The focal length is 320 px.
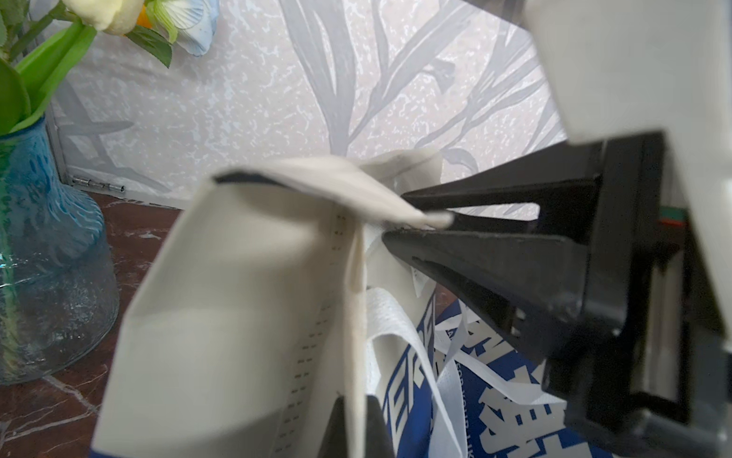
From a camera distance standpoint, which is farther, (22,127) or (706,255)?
(22,127)

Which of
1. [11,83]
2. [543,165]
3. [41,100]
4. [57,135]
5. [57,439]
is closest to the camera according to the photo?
[543,165]

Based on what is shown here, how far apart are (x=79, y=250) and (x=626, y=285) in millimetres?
333

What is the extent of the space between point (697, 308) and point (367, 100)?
42.9 cm

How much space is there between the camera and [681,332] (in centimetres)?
7.9

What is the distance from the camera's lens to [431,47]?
428 mm

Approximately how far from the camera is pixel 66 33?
0.576 feet

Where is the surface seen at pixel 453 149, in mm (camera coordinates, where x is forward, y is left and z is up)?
(522, -142, 121)

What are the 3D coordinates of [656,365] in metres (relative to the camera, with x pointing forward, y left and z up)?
(0.079, -0.071, -0.031)

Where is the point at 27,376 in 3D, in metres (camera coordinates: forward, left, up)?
(0.252, 0.280, -0.115)

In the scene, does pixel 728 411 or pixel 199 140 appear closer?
pixel 728 411

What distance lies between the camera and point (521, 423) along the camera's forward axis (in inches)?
8.14

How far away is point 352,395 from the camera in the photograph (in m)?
0.070

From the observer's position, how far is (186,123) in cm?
43.2

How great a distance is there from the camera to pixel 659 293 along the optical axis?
0.086 meters

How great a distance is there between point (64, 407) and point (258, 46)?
0.396 metres

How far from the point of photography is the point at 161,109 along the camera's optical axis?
416 millimetres

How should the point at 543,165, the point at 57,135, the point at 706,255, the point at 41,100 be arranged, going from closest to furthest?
the point at 706,255, the point at 543,165, the point at 41,100, the point at 57,135

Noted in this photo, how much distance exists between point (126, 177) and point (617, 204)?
0.566 metres

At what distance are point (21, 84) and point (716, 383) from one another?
298mm

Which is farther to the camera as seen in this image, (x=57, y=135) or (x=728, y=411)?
(x=57, y=135)

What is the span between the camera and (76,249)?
0.240 m

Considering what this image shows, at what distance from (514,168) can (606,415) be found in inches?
3.03
